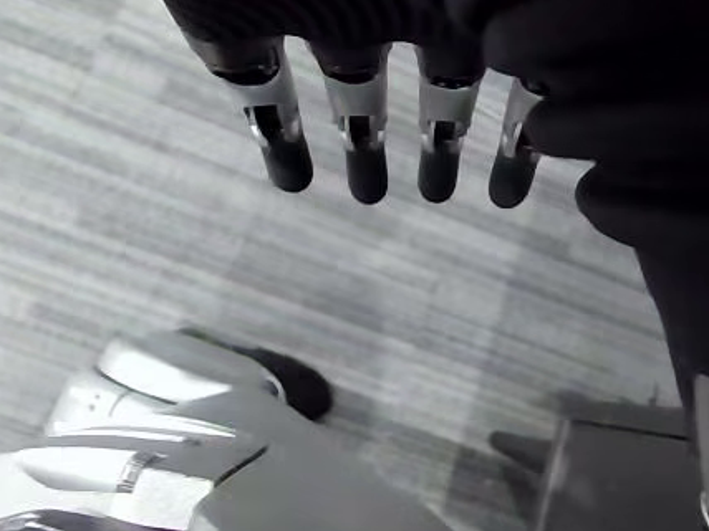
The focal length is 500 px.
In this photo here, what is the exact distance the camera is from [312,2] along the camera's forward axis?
0.087 meters

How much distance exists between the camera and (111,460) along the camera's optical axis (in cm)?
19.0

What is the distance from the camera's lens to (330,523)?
136mm

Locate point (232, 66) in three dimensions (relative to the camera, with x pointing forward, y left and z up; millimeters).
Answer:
(120, 27, 44)

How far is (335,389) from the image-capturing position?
1.955 ft

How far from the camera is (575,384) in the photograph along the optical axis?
61.9cm

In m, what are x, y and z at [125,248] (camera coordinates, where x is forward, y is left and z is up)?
(0.609, 0.260, 0.017)

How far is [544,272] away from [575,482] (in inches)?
14.45

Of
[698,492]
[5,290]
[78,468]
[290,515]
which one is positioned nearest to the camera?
[290,515]

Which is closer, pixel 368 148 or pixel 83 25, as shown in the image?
pixel 368 148

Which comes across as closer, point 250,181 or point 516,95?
point 516,95

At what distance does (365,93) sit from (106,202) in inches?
21.83

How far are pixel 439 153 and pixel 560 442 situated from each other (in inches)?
10.41

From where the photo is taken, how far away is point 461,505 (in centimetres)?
58.0

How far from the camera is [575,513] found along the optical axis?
315 millimetres

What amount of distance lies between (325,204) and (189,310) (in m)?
0.204

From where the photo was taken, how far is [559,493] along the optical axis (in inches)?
13.17

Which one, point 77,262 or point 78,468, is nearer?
point 78,468

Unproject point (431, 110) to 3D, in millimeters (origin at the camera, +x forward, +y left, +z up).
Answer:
(162, -25, 49)

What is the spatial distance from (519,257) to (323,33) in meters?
0.598

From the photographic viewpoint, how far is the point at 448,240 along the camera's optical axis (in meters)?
0.644

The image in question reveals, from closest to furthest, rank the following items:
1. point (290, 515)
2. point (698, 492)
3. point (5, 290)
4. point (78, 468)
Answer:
point (290, 515)
point (78, 468)
point (698, 492)
point (5, 290)

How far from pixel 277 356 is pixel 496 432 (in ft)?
0.937
